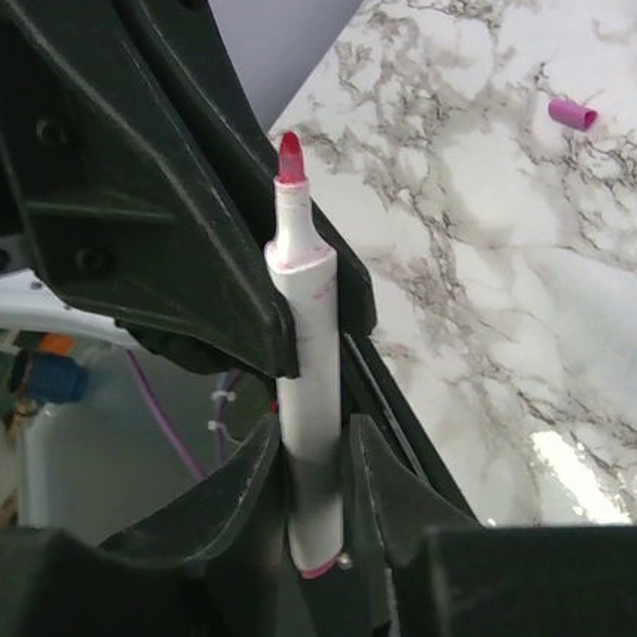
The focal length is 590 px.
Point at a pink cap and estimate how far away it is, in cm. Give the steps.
Position in the image: (570, 115)
Edges: (550, 106), (593, 122)
Size in pixels = sqrt((593 - 550)**2 + (122 - 106)**2) = 46 px
Actual size ~ 3.0 cm
Depth = focal length * actual size / size in pixels = 590 * 3.0 / 46 = 38.5 cm
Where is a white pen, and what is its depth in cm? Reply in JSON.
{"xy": [300, 259], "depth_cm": 10.3}
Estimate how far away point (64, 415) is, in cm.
79.9
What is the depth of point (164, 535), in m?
0.074
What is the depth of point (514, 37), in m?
0.422
